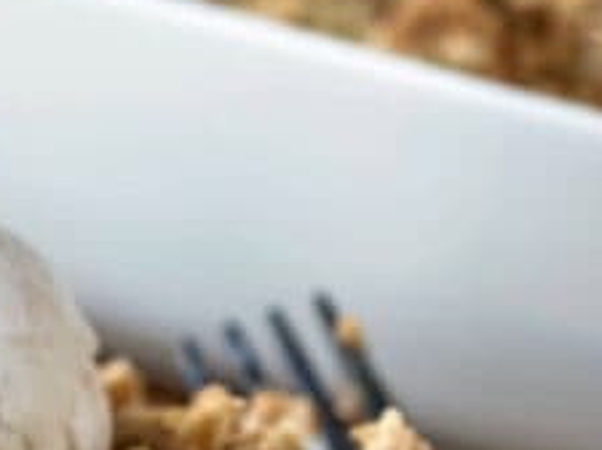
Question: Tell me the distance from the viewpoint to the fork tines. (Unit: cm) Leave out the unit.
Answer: 63.8

